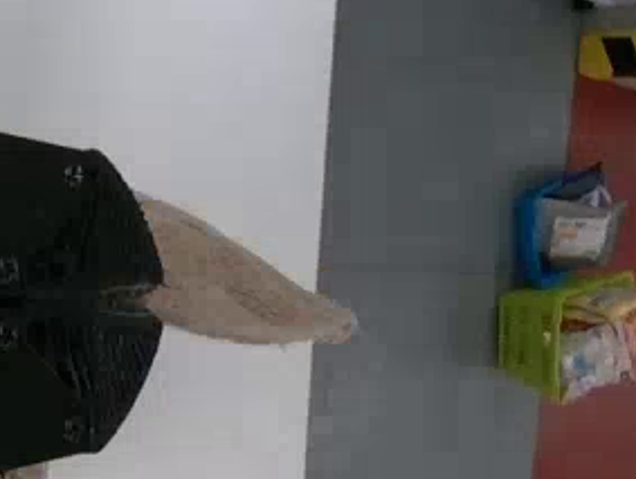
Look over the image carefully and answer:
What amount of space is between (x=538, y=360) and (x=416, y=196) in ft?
1.595

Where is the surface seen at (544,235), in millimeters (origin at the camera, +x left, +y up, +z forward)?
(-530, 11, 2017)

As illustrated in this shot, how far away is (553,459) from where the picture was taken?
7.575ft

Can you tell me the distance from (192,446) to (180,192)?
0.436 ft

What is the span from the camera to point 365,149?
169.2 centimetres

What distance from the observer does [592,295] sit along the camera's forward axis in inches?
75.53

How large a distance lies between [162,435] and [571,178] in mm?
1745

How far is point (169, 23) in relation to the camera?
0.441m

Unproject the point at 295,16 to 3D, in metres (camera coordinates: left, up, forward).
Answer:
(0.010, 0.119, 0.491)

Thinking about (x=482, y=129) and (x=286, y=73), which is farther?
(x=482, y=129)

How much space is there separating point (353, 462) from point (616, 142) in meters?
1.182

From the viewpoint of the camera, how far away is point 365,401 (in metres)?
1.767

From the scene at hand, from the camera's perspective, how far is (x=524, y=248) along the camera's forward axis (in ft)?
6.674

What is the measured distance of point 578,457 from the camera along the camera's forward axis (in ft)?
7.865

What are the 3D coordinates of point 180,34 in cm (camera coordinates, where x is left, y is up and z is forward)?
(6.4, 9.7, 44.5)

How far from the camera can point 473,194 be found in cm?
193.3

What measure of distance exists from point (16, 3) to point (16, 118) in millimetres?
47

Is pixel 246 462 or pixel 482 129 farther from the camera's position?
pixel 482 129

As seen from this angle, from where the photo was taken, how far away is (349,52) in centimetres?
163.9

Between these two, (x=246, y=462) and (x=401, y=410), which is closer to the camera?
(x=246, y=462)

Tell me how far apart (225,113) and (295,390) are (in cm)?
16.3
